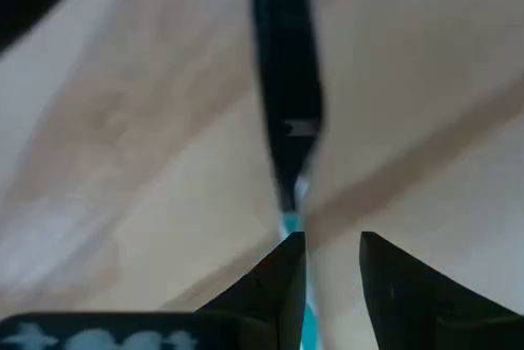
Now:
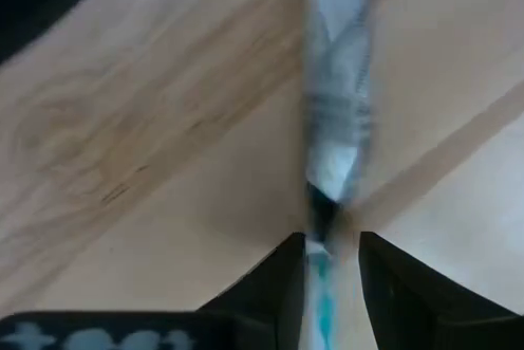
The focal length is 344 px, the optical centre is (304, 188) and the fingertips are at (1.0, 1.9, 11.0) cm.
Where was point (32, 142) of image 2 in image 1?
[95, 120]
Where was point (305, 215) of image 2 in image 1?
[277, 201]
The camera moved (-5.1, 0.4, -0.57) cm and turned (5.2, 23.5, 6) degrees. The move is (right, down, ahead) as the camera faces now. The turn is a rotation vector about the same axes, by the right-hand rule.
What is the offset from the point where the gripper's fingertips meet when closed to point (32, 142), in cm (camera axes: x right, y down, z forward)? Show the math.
Same point in image 1: (95, 120)
Lens distortion: small
With the camera's turn undone = (95, 120) rotated by (-5.2, -23.5, -6) degrees = (-185, 170)
Parallax in x = -185 - 32 = -217 px
Pixels from centre = -185 - 304 = -489 px
Depth = (focal length · move right - pixels from centre · move ahead) / parallax = (344 · (-5.1) - (-489) · (-0.57)) / (-217) = (-1754.4 - 278.73) / (-217) = -2033.13 / (-217) = 9.4 cm
Right of the camera = (x - centre x) · depth / focal length = (32 - 304) · 9.4 / 344 = -7.4 cm
Down from the camera = (y - centre y) · depth / focal length = (142 - 188) · 9.4 / 344 = -1.3 cm
Offset = (right, down, depth) - fingertips = (-7.4, -1.3, 9.4) - (1.0, 1.9, 11.0) = (-8.4, -3.2, -1.6) cm
Between the fingers? no
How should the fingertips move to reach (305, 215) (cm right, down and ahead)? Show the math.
Same point in image 1: (277, 201)
Lens distortion: small
With the camera's turn undone = (277, 201) rotated by (-5.2, -23.5, -6) degrees = (124, 248)
Parallax in x = 124 - 305 = -181 px
Pixels from centre = 124 - 304 = -180 px
Depth = (focal length · move right - pixels from centre · move ahead) / parallax = (344 · (-5.1) - (-180) · (-0.57)) / (-181) = (-1754.4 - 102.6) / (-181) = -1857 / (-181) = 10.3 cm
Right of the camera = (x - centre x) · depth / focal length = (305 - 304) · 10.3 / 344 = 0.0 cm
Down from the camera = (y - centre y) · depth / focal length = (215 - 188) · 10.3 / 344 = 0.8 cm
Offset = (right, down, depth) - fingertips = (0.0, 0.8, 10.3) - (1.0, 1.9, 11.0) = (-1.0, -1.1, -0.7) cm
Between the fingers? maybe
